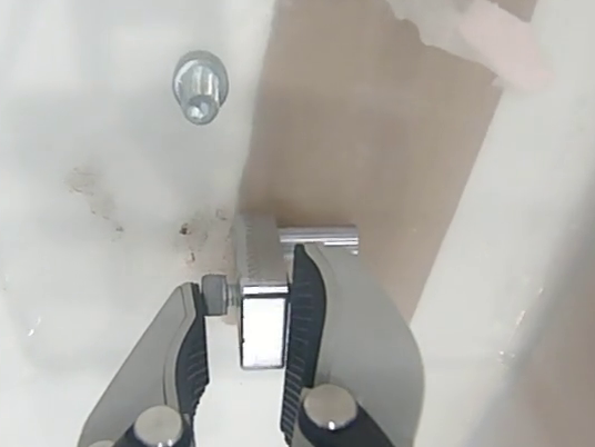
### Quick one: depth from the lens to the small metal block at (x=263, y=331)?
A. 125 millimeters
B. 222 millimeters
A

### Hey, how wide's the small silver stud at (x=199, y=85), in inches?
0.5 inches

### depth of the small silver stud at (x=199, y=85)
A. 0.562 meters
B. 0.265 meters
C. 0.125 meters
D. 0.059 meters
C

